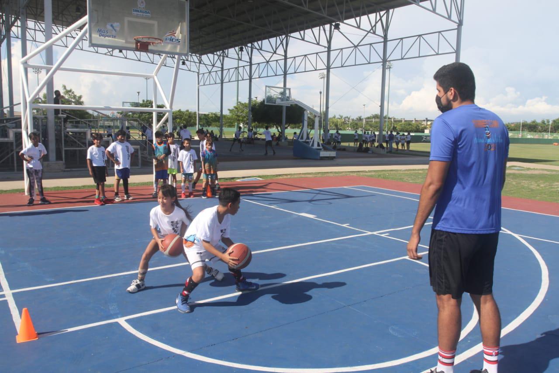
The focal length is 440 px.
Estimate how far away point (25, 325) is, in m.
4.42
